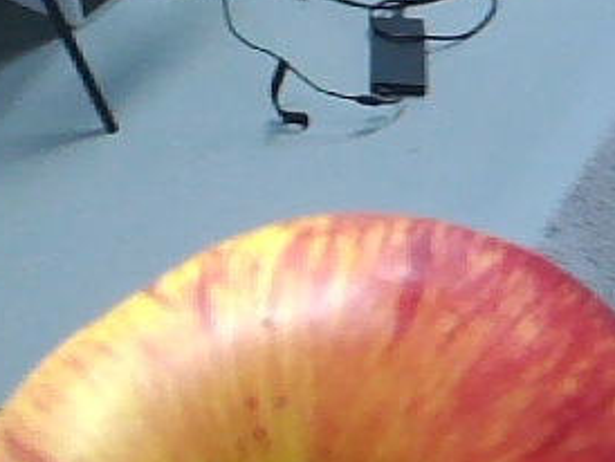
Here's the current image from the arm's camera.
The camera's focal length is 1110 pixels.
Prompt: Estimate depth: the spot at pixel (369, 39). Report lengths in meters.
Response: 2.02

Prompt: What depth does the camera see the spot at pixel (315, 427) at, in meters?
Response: 0.08

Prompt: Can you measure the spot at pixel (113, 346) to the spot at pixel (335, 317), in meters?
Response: 0.02

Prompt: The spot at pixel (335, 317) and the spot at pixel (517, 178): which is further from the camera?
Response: spot at pixel (517, 178)

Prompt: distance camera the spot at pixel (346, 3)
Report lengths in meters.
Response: 2.10

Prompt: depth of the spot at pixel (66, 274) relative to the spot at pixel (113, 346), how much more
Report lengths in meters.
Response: 1.55

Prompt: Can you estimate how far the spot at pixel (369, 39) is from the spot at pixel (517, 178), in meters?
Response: 0.43

